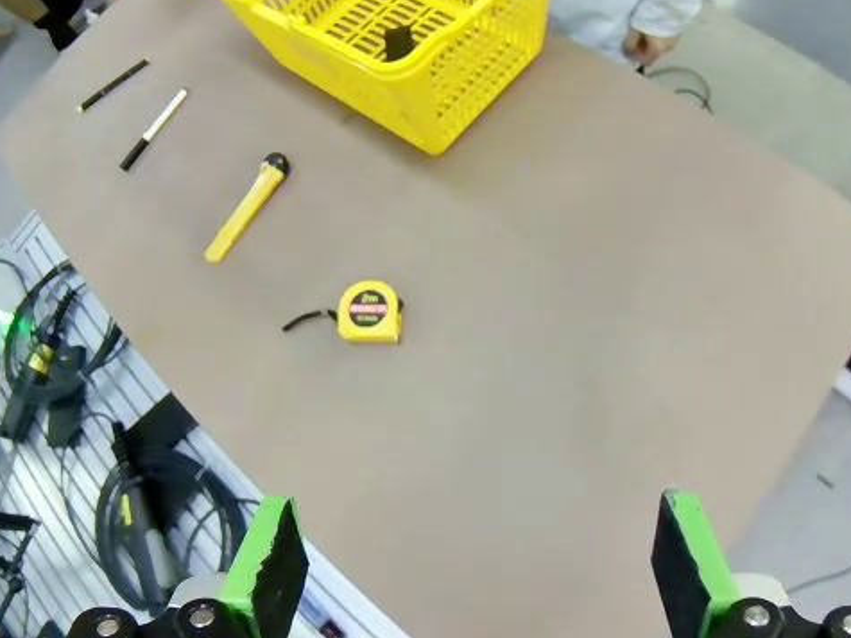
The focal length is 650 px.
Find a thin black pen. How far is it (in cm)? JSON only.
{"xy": [111, 85], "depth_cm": 82.9}
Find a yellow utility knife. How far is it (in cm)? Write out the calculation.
Location: (249, 208)
Endpoints: (215, 262), (283, 156)
Apparent span = √((283 - 215)² + (262 - 156)²) = 126 px
Physical span ≈ 14.1 cm
Depth = focal length × physical span / apparent span = 650 × 14.1 / 126 = 72.7 cm
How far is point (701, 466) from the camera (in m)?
0.535
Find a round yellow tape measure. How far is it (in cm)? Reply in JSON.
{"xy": [369, 312], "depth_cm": 61.0}
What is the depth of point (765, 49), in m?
1.775
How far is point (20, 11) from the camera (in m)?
1.908
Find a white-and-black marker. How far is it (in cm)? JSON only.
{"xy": [153, 129], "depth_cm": 76.9}
